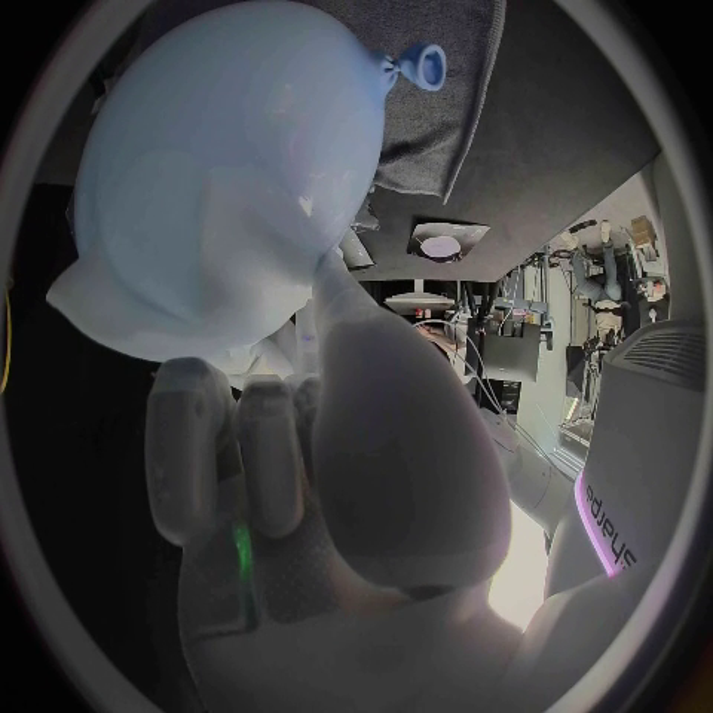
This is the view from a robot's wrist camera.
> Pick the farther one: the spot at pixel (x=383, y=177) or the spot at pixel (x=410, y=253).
the spot at pixel (x=410, y=253)
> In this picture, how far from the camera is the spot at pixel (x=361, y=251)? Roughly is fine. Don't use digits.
forty-one centimetres
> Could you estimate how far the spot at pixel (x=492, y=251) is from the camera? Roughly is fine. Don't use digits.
thirty-five centimetres
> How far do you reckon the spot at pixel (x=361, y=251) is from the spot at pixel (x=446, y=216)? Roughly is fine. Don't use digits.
nineteen centimetres
